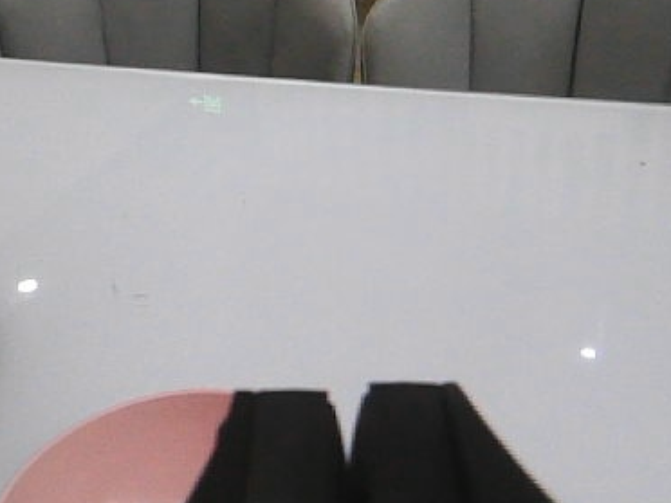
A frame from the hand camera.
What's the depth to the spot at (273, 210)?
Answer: 66.3 cm
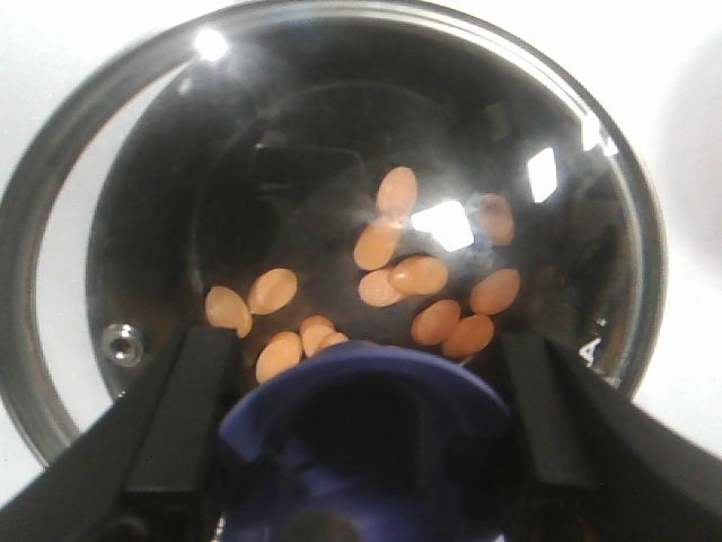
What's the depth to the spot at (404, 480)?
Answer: 9.2 cm
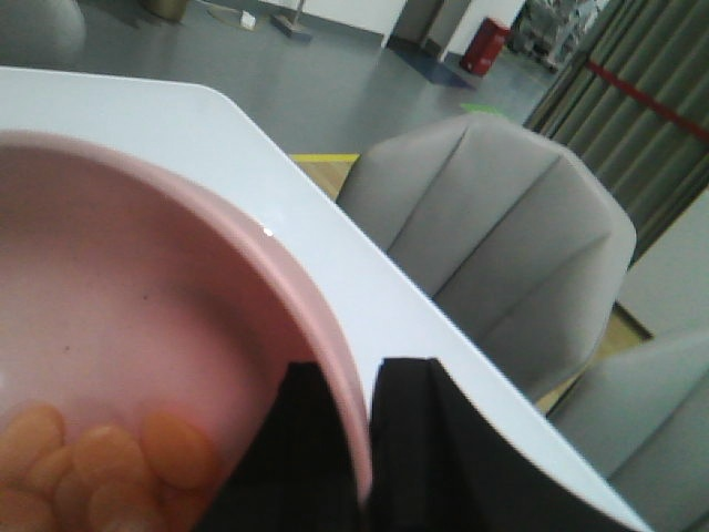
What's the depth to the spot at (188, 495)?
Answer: 14.3 cm
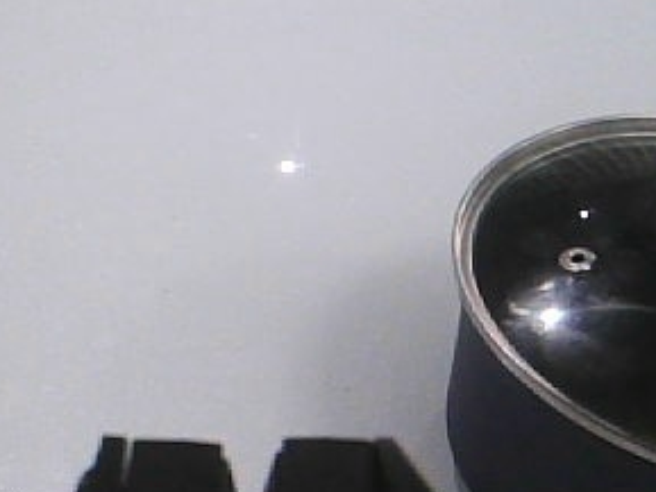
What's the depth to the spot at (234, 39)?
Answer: 64.6 cm
